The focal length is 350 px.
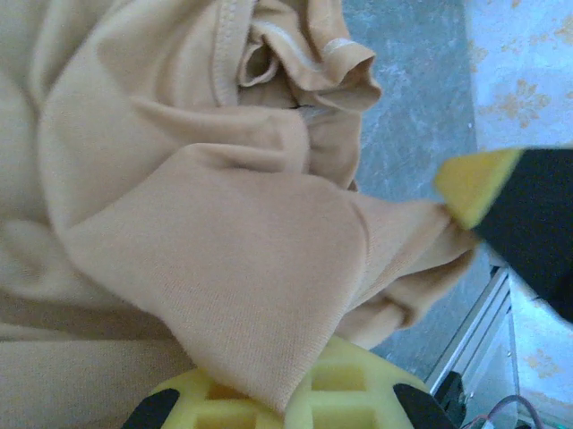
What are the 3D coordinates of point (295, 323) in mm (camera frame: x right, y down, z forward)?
(3, 21, 69)

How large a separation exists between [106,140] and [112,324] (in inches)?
2.70

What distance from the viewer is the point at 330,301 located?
0.072m

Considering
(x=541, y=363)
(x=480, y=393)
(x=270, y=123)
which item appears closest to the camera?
(x=270, y=123)

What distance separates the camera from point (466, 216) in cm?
13.5

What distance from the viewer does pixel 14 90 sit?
4.80 inches

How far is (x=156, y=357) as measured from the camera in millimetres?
127

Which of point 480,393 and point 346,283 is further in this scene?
point 480,393

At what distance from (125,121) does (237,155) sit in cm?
4.5

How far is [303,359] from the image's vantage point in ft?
0.213

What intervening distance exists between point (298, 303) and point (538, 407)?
754 mm

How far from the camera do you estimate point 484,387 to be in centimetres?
50.0

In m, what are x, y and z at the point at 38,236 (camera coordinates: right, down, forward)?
(-0.086, 0.007, 0.123)

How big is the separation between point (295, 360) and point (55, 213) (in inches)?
4.05

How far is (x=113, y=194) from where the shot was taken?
13.0cm

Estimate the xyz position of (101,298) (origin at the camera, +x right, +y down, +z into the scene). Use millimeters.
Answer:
(-65, 30, 126)

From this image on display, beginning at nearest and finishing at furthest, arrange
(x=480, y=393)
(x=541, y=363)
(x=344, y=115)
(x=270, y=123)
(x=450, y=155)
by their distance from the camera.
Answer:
(x=270, y=123)
(x=344, y=115)
(x=450, y=155)
(x=480, y=393)
(x=541, y=363)

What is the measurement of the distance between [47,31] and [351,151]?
166mm

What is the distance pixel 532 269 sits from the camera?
0.121m

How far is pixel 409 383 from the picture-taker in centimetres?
6.5

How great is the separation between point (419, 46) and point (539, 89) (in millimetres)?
209

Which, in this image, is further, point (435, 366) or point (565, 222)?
point (435, 366)

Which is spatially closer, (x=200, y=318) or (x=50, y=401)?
(x=200, y=318)
